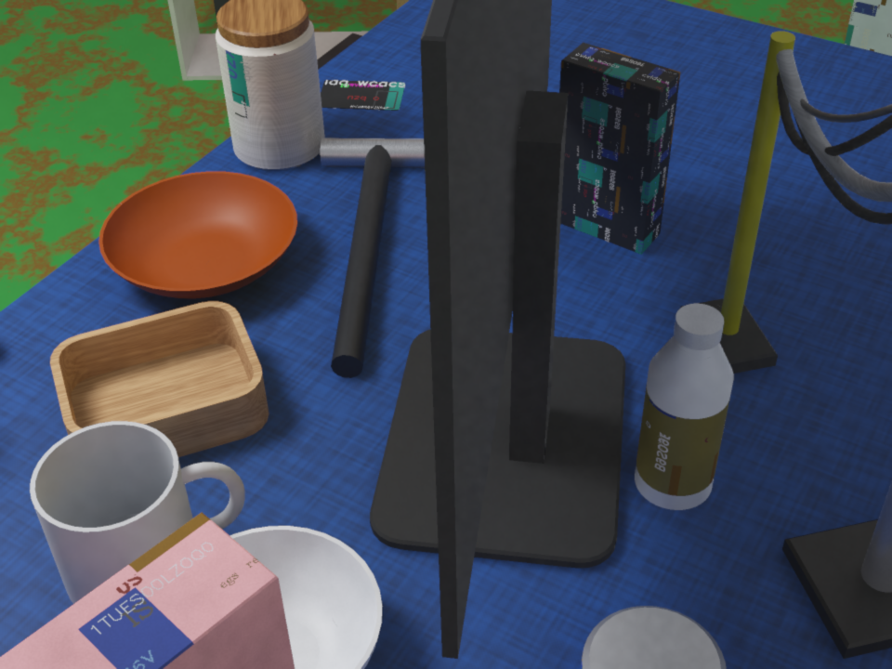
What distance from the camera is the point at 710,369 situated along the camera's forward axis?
0.766m

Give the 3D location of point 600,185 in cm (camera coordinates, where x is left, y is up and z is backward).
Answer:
(-13.2, 12.8, -103.5)

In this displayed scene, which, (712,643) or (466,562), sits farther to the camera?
(712,643)

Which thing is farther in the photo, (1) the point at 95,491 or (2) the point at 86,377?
(2) the point at 86,377

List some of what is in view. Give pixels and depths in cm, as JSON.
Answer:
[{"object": "tray", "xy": [166, 377], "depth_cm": 94.6}, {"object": "hammer", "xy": [364, 235], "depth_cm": 104.0}]

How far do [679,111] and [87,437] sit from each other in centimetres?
70.7

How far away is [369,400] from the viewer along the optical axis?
3.045 feet

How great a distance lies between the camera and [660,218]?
3.475 ft

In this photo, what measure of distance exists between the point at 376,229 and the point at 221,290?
15.2 cm

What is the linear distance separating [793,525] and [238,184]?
565 millimetres

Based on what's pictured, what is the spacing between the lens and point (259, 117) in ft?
3.651

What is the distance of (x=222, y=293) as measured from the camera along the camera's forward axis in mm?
990

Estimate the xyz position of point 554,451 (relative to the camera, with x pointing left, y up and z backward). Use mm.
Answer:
(-78, -84, -872)

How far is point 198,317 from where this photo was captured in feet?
3.120

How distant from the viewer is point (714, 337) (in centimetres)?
75.4

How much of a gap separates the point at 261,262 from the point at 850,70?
2.194 ft

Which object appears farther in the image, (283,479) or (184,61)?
(184,61)

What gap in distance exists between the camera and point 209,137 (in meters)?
2.725
